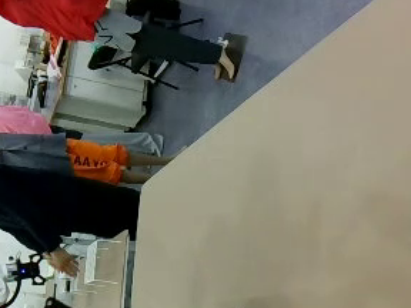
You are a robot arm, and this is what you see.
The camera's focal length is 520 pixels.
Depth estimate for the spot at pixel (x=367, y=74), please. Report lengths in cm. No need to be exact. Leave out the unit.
57

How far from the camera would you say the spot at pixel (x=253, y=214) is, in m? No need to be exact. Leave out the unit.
0.75

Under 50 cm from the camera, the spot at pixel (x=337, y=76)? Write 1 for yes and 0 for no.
0

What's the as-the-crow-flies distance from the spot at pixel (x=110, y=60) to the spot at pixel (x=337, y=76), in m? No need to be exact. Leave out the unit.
3.09

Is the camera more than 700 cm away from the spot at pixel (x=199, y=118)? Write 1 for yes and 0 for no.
0

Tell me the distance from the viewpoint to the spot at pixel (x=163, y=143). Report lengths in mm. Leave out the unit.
3879

